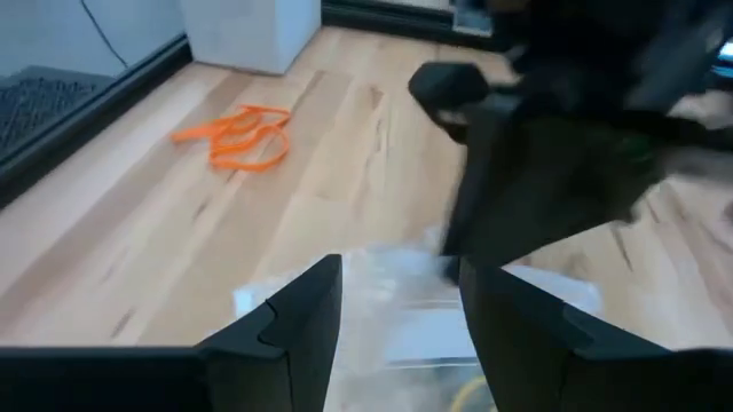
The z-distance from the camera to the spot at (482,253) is 15.8 centimetres.
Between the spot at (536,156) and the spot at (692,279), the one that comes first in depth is the spot at (536,156).
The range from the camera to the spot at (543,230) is 15.8 centimetres.
